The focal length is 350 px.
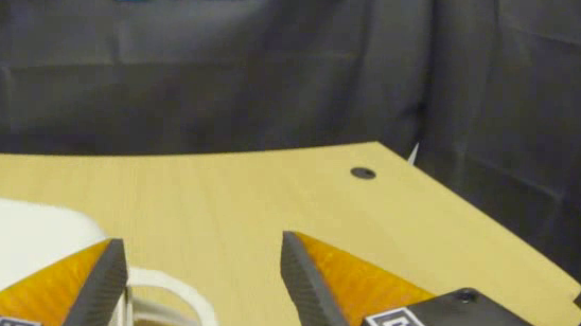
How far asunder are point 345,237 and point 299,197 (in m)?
0.165

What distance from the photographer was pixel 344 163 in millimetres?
931

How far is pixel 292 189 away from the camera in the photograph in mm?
764

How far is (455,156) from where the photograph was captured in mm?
1056

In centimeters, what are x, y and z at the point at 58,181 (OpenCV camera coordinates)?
(-49.5, 6.9, 61.8)

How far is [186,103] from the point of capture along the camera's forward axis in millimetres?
916

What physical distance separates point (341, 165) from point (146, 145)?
1.846 ft

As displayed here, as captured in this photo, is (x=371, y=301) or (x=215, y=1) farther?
(x=215, y=1)

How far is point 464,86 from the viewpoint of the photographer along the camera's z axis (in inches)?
38.58

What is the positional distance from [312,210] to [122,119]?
60.3 cm

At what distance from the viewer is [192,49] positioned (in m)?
0.851

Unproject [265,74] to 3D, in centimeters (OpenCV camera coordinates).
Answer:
(-6.8, -29.2, 95.9)

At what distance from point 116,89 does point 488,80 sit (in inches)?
43.81

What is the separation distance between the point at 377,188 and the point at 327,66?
0.468m

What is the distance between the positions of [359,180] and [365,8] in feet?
2.000

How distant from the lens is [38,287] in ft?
0.299

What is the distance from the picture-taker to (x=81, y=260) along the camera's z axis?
11.9 cm

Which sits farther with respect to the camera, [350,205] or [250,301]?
[350,205]

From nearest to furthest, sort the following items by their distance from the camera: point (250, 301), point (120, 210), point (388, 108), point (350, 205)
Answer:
point (250, 301), point (120, 210), point (350, 205), point (388, 108)

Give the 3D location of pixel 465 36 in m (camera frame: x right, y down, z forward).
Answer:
(0.596, -0.407, 0.925)

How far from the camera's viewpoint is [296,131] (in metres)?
1.082

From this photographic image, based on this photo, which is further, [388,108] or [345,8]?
[388,108]

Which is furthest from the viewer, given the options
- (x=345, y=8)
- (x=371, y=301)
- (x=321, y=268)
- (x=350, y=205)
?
(x=345, y=8)
